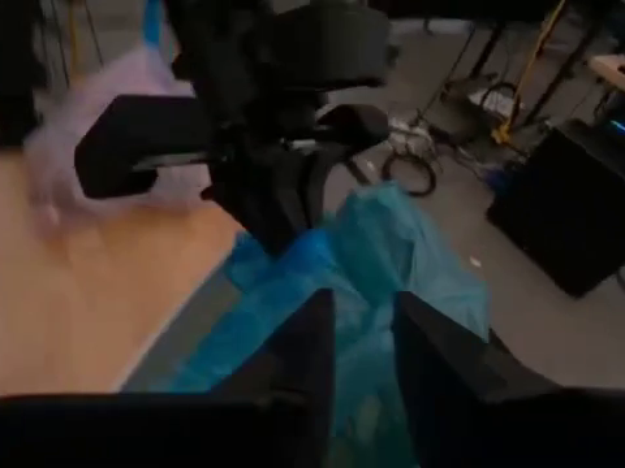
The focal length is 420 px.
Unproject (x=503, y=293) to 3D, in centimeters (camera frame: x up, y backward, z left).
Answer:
(-28.4, -194.7, -91.7)

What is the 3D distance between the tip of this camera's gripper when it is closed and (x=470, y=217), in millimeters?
2347

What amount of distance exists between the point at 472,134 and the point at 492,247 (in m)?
0.972

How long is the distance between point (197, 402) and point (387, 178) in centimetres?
232.6

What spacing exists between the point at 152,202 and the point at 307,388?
670 millimetres

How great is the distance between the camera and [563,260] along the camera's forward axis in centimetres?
199.5

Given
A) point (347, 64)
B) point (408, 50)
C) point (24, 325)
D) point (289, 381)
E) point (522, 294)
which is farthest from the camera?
point (408, 50)

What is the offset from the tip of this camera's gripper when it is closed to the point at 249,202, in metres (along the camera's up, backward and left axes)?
(0.037, -0.132, 0.051)

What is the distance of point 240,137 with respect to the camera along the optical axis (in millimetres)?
226

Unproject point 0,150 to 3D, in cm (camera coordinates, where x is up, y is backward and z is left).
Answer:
(13.6, -67.9, 50.3)

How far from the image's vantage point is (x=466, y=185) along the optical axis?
2.493 meters

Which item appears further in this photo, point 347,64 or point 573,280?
point 573,280

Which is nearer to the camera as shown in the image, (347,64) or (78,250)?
(347,64)

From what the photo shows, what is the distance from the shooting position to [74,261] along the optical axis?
1.903 feet

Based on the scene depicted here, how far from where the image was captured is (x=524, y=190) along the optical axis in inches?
80.48

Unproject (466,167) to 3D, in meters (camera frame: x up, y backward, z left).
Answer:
(0.432, -2.625, -0.997)

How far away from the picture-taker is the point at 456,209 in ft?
7.538

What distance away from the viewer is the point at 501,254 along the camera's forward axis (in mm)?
2141

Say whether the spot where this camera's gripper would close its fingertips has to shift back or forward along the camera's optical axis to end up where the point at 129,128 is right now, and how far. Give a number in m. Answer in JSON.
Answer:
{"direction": "forward", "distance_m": 0.089}

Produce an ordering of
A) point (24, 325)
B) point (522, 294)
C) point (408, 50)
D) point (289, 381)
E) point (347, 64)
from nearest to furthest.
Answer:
point (289, 381) < point (347, 64) < point (24, 325) < point (522, 294) < point (408, 50)

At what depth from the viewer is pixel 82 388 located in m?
0.487

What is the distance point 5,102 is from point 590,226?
2109 mm

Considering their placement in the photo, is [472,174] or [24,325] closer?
[24,325]

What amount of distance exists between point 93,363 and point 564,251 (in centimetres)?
209.9

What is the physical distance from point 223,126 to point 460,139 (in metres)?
2.759

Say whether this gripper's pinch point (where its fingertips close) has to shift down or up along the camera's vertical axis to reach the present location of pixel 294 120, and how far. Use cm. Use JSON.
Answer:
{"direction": "up", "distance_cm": 8.3}

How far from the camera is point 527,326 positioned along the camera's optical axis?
72.55 inches
